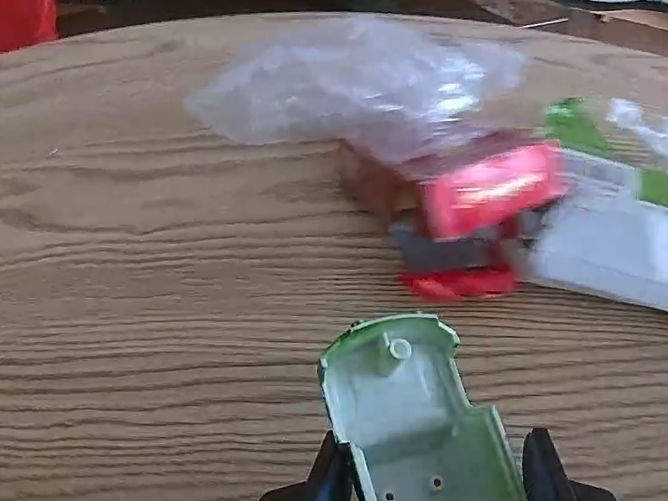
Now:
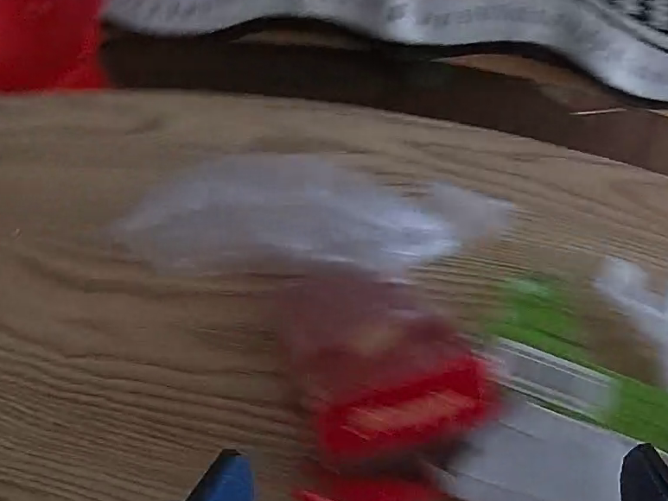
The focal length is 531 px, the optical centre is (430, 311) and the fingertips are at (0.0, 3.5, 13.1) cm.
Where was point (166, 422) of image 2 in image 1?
[261, 265]
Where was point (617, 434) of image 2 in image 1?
[662, 207]
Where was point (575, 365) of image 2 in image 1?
[611, 162]
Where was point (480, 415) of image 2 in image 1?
[552, 191]
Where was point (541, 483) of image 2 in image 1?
[607, 251]
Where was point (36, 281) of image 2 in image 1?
[91, 183]
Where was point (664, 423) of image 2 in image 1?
out of view
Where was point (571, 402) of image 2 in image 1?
[614, 188]
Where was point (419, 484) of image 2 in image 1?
[499, 271]
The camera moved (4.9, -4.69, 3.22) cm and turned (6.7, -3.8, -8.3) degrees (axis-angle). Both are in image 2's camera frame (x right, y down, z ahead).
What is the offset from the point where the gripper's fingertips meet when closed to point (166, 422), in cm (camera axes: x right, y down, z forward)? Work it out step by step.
Same point in image 1: (261, 265)
Lens distortion: too large to triangulate
Estimated depth ~ 18.8 cm
Right of the camera ~ -10.4 cm
Down from the camera ~ 4.4 cm
From the fingertips = (right, down, depth) - fingertips = (-10.4, 4.4, 18.8) - (0.0, 3.5, 13.1) = (-10.4, 0.9, 5.7) cm
If I closed now, would that point be between the fingertips? no
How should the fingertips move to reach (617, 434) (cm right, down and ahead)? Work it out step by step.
Same point in image 1: (662, 207)
Lens distortion: too large to triangulate
Estimated depth ~ 17.3 cm
Right of the camera ~ 6.5 cm
Down from the camera ~ 4.3 cm
From the fingertips = (right, down, depth) - fingertips = (6.5, 4.3, 17.3) - (0.0, 3.5, 13.1) = (6.5, 0.8, 4.2) cm
If I closed now, would that point be between the fingertips? no
